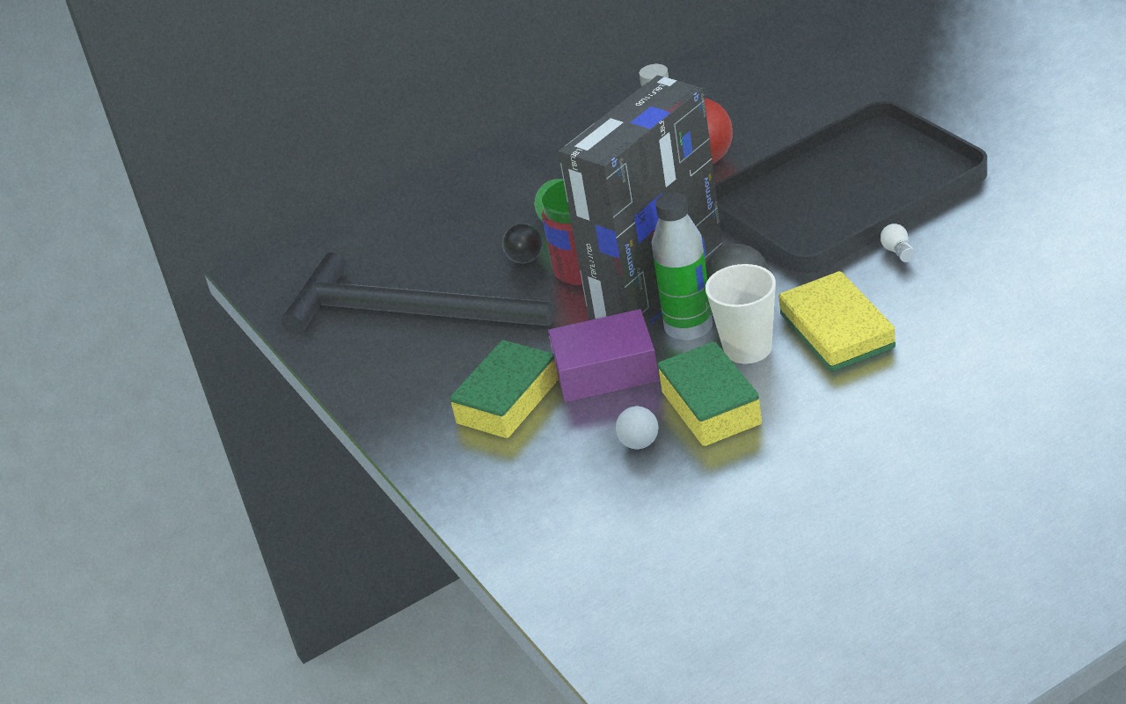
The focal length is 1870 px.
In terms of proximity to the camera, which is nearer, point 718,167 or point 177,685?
point 718,167

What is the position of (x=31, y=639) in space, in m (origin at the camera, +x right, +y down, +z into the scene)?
(-0.793, 0.428, 2.792)

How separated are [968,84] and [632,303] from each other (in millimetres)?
562

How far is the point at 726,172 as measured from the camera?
2089 millimetres

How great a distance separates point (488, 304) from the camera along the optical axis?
6.311 ft

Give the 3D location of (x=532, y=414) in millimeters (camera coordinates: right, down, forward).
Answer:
(-29, 60, 1813)

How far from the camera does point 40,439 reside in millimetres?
3167

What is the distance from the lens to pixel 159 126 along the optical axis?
7.031ft

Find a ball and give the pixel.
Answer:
(522, 243)

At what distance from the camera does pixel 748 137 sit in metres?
2.137

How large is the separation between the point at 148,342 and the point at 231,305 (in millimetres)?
1356

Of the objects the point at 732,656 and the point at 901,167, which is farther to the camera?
the point at 901,167

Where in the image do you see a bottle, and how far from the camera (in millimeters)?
(680, 270), 1813 millimeters

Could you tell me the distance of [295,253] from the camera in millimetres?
2094

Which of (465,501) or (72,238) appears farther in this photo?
(72,238)

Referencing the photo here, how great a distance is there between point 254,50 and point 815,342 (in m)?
0.776

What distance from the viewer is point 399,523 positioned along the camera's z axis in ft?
8.652

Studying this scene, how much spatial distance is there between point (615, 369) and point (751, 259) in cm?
18.1

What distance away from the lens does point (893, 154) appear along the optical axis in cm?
206.1
